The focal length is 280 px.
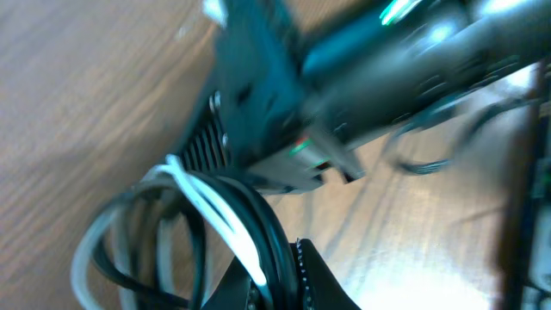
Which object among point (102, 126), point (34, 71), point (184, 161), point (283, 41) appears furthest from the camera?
point (34, 71)

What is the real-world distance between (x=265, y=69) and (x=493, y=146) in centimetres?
32.1

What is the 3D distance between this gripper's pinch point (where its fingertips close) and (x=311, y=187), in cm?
3.8

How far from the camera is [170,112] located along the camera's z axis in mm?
318

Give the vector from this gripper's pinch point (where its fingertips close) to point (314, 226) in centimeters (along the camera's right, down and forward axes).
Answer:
(3.6, 3.4, 17.1)

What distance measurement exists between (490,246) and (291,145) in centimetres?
27.7

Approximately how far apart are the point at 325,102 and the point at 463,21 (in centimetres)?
4.7

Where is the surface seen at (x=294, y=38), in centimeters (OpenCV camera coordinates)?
(0.6, -4.0, 9.6)

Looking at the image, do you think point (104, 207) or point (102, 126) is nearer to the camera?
point (104, 207)

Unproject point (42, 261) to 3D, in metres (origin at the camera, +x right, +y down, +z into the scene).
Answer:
(-0.216, 0.098, 0.255)

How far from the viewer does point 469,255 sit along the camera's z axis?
0.836 feet

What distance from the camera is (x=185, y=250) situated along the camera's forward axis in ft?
0.848

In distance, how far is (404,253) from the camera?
256 millimetres

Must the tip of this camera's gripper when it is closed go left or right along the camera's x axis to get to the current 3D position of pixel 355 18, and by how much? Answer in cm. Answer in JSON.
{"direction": "right", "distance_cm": 2.8}

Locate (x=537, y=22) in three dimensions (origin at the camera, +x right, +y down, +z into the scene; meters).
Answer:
(0.077, -0.039, 0.082)

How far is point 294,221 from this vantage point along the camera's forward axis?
26.8cm

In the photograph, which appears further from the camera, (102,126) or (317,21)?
(317,21)

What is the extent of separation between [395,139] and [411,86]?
8.90 inches

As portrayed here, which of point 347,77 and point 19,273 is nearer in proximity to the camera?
point 347,77

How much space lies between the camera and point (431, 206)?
10.75 inches

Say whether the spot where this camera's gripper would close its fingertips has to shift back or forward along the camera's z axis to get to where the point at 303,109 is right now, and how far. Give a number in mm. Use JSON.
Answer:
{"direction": "back", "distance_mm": 19}

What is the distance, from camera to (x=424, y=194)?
27.8cm

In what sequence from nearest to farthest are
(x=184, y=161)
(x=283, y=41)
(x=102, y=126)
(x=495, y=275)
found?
(x=283, y=41)
(x=184, y=161)
(x=495, y=275)
(x=102, y=126)

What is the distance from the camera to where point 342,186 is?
0.281 meters

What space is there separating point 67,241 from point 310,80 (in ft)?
0.950

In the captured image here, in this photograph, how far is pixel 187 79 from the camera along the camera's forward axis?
33.6 centimetres

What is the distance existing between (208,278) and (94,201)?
0.463ft
